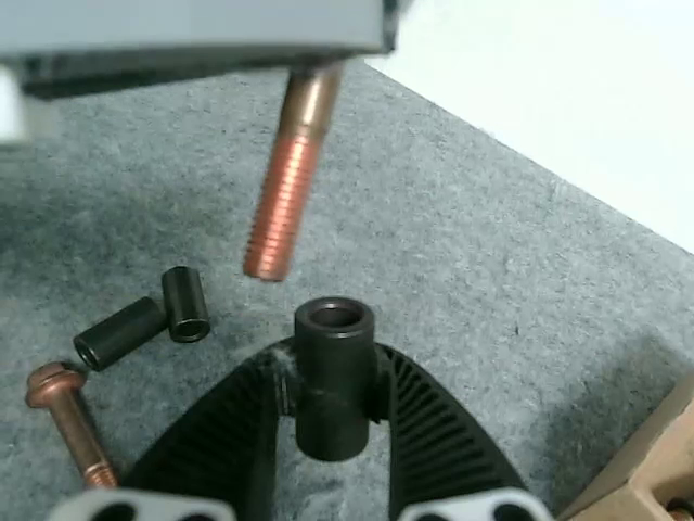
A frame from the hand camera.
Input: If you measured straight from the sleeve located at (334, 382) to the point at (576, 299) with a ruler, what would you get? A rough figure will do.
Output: 0.26 m
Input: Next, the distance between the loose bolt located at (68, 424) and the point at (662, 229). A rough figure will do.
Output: 0.44 m
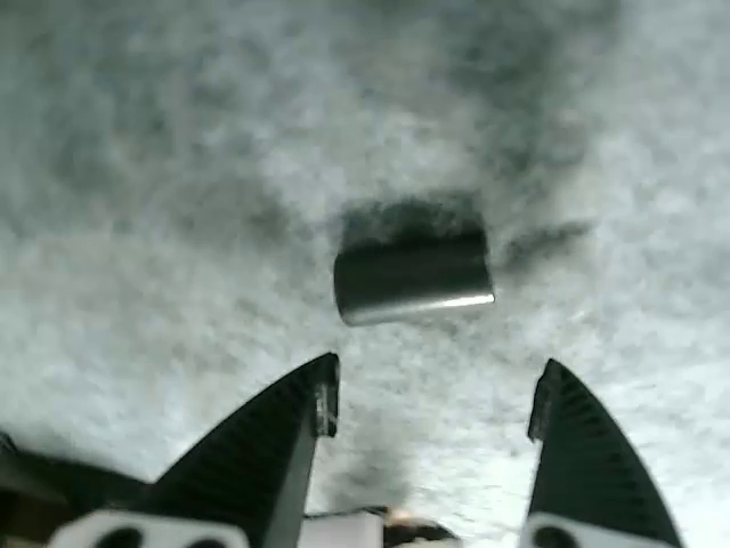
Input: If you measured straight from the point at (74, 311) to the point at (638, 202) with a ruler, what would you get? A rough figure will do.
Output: 0.14 m
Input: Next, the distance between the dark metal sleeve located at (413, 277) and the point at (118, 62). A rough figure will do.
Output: 0.07 m
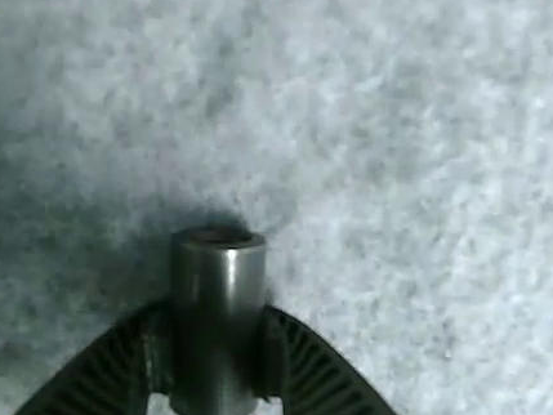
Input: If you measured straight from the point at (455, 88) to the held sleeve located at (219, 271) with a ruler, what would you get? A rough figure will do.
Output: 0.06 m
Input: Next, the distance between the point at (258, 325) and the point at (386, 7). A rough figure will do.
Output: 0.06 m
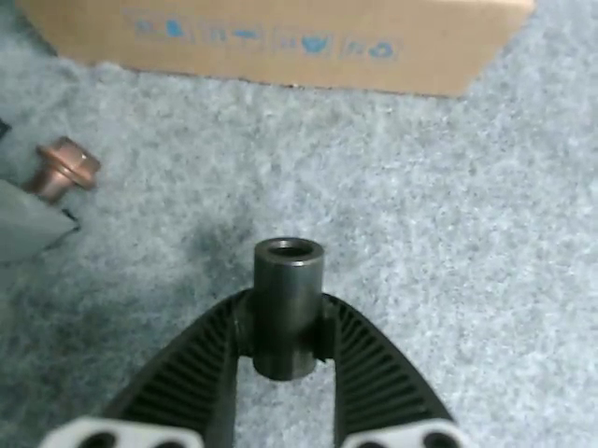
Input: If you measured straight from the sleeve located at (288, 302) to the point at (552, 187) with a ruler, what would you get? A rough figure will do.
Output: 0.12 m
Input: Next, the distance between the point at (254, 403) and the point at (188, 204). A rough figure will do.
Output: 0.07 m
